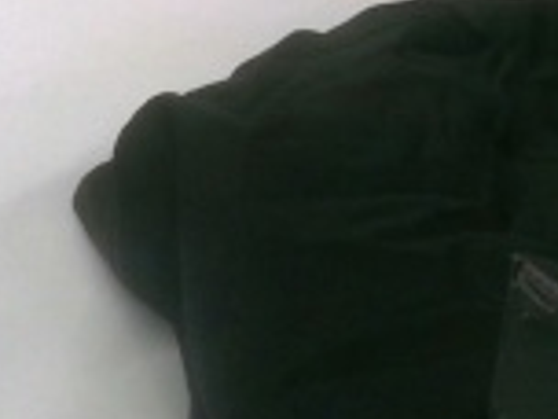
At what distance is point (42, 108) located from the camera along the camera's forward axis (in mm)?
256

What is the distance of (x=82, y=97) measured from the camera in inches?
10.41

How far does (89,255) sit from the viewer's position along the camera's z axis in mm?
218

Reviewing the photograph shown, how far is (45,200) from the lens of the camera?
0.228m

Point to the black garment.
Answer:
[490, 189]

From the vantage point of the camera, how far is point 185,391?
0.639 feet

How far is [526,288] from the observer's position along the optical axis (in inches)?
3.83

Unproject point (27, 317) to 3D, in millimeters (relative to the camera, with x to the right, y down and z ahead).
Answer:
(-65, 28, 198)

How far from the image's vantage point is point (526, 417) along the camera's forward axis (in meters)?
0.095

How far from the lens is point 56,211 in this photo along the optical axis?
0.226 m
